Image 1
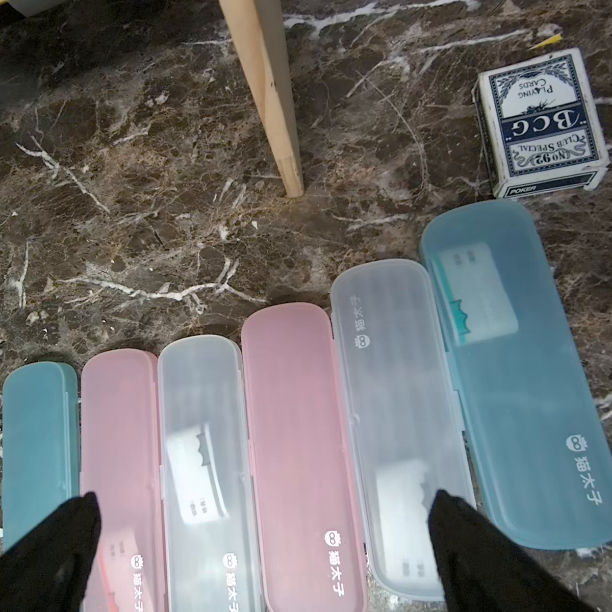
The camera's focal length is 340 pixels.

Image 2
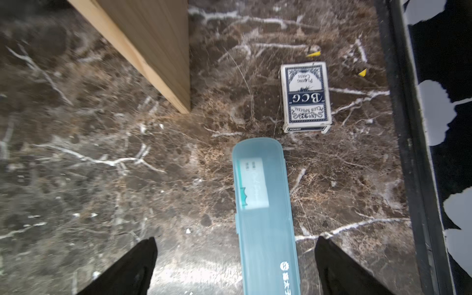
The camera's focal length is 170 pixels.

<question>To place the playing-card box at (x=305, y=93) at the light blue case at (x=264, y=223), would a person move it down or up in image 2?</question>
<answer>down</answer>
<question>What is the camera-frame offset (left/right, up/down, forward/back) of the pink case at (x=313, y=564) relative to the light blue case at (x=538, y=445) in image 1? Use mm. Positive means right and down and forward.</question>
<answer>[-142, +87, +22]</answer>
